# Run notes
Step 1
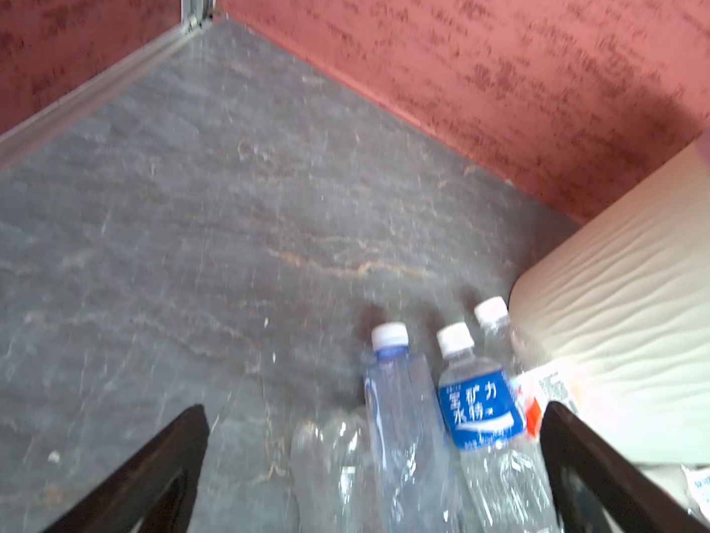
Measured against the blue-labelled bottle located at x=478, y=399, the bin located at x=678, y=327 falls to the right in the image.
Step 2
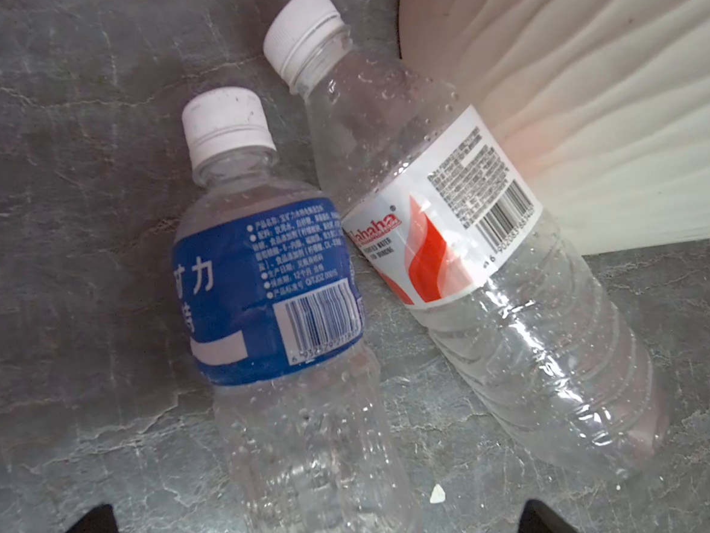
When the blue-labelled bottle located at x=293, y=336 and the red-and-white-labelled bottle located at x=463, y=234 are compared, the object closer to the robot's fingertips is the blue-labelled bottle.
